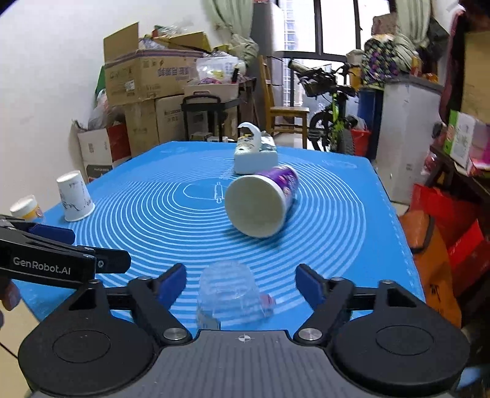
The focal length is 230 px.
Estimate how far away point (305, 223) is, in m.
0.32
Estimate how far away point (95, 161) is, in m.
1.10
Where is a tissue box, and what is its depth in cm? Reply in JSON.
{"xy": [250, 160], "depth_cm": 46.4}
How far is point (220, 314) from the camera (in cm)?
16.6
